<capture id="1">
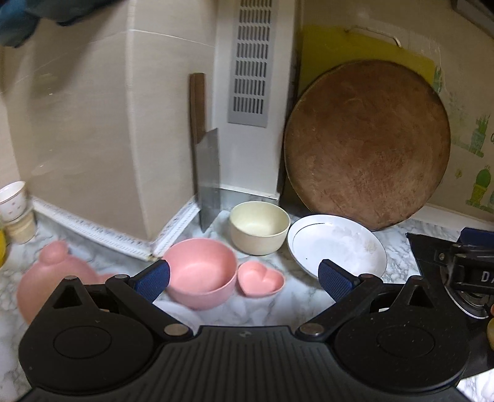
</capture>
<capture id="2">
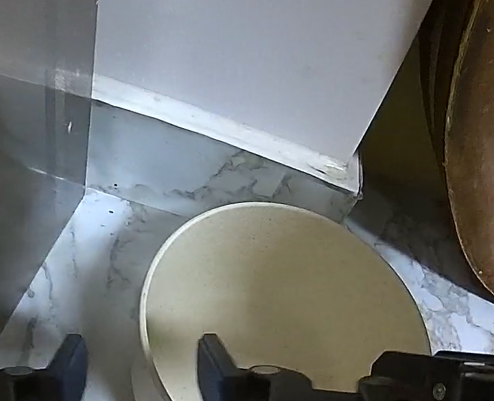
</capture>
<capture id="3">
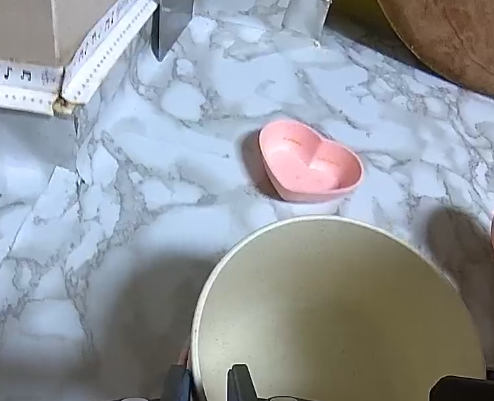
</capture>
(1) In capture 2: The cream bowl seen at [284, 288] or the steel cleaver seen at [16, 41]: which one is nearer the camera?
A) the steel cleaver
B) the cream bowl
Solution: A
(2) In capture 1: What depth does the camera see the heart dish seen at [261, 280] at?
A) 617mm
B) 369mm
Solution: B
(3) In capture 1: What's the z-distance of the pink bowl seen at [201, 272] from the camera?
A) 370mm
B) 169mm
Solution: A
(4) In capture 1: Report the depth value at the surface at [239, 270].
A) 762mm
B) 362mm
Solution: B
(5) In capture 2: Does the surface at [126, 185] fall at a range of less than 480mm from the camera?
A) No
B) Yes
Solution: B
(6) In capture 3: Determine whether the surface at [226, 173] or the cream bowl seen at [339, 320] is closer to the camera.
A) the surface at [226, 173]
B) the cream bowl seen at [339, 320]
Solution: B
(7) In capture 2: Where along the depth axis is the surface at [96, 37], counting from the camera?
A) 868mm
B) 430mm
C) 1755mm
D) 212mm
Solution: D
